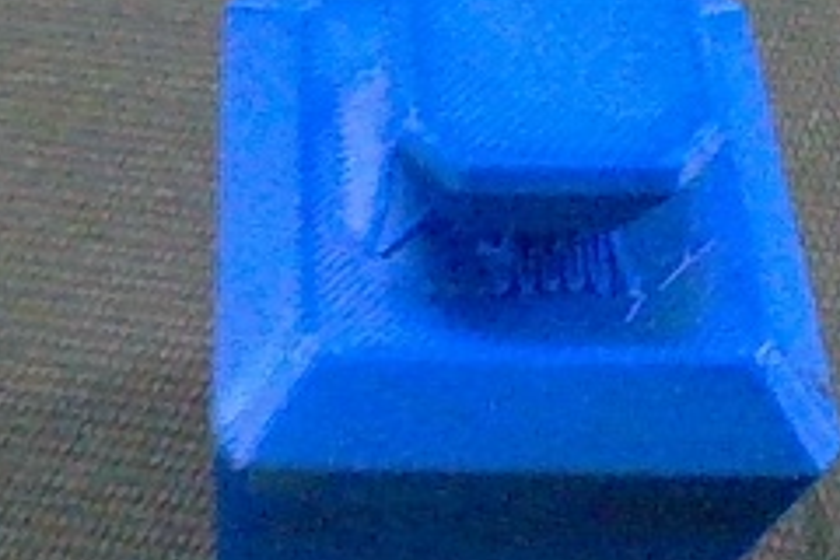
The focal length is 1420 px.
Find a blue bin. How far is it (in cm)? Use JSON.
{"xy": [523, 379], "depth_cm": 9.8}
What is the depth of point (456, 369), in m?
0.098
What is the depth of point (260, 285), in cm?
10.4
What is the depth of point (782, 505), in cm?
10.7
